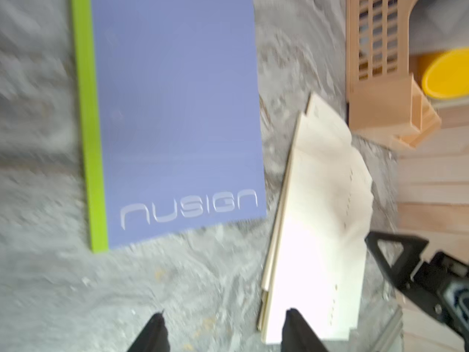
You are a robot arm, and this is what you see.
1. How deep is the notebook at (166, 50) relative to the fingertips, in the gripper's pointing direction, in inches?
Still 6.0 in.
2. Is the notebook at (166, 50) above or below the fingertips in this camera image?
The notebook at (166, 50) appears above the fingertips in the camera image.
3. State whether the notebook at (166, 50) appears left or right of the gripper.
Looks like left.
